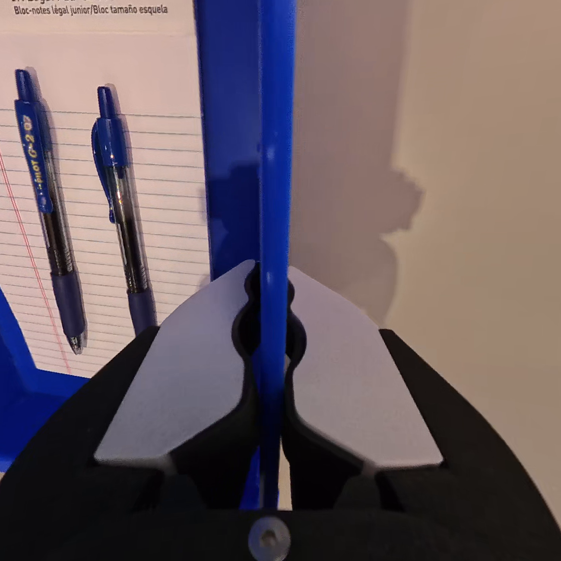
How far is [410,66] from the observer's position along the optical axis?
133mm

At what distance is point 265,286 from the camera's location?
8.1 centimetres

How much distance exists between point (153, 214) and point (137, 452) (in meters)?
0.131

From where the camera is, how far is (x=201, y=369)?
7.9cm

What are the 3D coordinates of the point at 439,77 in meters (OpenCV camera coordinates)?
(0.058, -0.073, 0.133)

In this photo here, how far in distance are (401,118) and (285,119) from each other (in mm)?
94

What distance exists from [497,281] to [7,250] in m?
0.255

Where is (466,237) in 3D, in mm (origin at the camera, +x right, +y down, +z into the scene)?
(82, -18, 158)

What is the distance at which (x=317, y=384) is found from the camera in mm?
77

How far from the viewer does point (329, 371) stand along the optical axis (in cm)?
8.0

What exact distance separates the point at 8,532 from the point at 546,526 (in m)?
0.083

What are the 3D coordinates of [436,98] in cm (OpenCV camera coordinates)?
(5.8, -6.7, 13.5)

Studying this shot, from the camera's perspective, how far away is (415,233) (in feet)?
0.528

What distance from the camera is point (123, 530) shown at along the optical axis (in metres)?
0.047

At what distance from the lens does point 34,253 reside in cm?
18.9

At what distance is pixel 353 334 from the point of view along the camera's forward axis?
0.092 m
